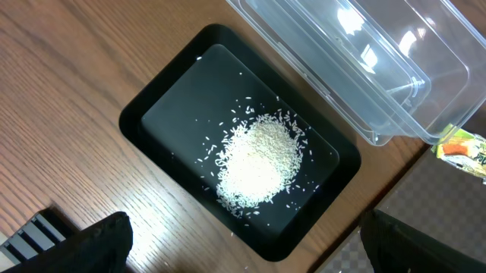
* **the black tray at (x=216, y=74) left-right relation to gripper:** left
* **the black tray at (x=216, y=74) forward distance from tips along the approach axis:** 28.1cm
